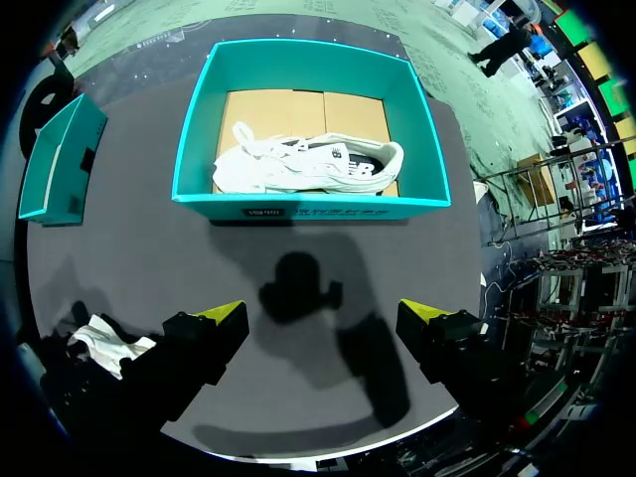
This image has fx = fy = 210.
the white shoe at (309,163) vs the surface at (260,85) farther:
surface at (260,85)
the surface at (280,227) vs the surface at (448,102) farther:
surface at (448,102)
the surface at (425,228) observed depth (cm):
41.2
